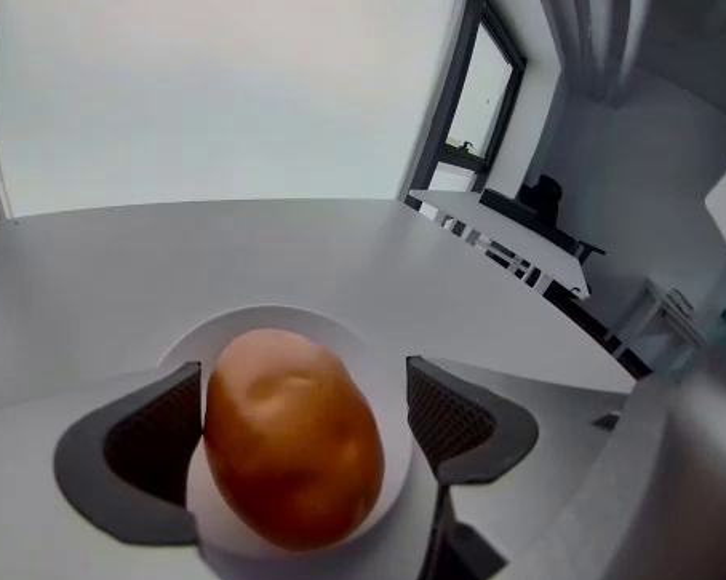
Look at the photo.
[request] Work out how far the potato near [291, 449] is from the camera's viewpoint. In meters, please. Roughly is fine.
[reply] Estimated at 0.07 meters.
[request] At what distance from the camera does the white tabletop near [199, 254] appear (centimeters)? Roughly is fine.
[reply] 24 centimeters or so.
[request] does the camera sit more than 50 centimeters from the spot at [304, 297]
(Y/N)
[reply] N
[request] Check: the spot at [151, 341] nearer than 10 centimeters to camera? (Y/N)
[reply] N
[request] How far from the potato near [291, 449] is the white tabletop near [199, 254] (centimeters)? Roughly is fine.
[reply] Estimated: 26 centimeters.
